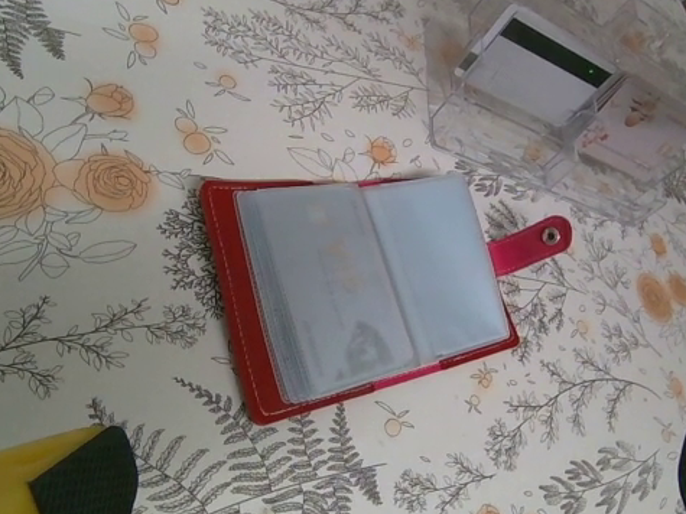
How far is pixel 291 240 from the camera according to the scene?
25.3 cm

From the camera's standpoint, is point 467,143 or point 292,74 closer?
point 292,74

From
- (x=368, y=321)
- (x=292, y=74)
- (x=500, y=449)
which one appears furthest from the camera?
(x=292, y=74)

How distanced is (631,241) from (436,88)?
0.194 m

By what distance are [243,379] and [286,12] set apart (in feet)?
0.698

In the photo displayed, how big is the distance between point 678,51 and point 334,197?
1.433ft

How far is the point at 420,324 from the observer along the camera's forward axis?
272 mm

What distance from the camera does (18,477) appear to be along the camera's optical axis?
0.255ft

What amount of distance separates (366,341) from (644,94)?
26.3cm

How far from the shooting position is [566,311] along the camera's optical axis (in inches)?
13.51

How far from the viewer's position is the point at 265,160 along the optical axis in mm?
276

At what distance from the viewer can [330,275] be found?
25.6 centimetres

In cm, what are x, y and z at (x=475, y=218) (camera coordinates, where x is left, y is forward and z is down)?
(-7.3, 30.5, -2.1)

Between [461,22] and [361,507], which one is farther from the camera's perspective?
[461,22]

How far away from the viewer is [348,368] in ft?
0.795

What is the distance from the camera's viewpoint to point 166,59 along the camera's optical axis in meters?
0.272

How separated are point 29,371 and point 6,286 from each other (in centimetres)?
3.1

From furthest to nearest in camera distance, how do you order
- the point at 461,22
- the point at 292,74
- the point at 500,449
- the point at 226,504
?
the point at 461,22, the point at 292,74, the point at 500,449, the point at 226,504

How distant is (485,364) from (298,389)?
114 millimetres

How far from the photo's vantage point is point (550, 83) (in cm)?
33.9

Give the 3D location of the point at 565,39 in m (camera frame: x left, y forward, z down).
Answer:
(-0.132, 0.319, -0.129)

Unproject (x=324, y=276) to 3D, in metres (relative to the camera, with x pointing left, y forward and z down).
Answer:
(0.008, 0.254, 0.009)

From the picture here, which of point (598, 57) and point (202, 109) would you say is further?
point (598, 57)
